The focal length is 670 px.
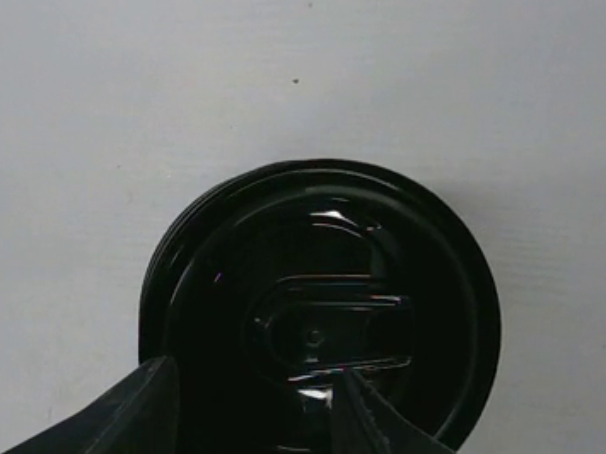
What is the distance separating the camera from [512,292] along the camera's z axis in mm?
259

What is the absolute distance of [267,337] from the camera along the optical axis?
170mm

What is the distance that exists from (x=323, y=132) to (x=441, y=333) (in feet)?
0.42

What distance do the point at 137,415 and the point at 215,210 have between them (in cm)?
6.8

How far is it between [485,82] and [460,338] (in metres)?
0.13

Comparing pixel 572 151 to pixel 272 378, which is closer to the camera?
pixel 272 378

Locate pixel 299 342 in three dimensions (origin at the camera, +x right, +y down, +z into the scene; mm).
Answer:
(-1, 30, 170)

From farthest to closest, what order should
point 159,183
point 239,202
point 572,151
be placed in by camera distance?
point 159,183 > point 572,151 > point 239,202

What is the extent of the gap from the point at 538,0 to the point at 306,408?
0.18 metres

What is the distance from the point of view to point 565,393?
0.833 feet

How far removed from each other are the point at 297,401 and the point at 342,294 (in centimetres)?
3.0

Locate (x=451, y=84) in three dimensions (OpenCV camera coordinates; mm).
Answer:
(57, -54, 267)

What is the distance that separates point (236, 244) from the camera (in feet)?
0.55

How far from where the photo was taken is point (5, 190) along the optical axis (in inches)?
11.84

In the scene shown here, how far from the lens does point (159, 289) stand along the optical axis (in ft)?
0.54

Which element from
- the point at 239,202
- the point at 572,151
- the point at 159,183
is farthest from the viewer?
the point at 159,183

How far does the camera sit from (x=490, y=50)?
0.27 meters

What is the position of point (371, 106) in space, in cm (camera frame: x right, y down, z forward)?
(2.7, -4.7, 27.2)

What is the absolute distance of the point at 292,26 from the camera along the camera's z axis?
279mm

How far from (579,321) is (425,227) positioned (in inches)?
4.83

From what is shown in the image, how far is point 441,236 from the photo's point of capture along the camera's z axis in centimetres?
16.3

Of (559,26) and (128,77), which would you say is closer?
(559,26)
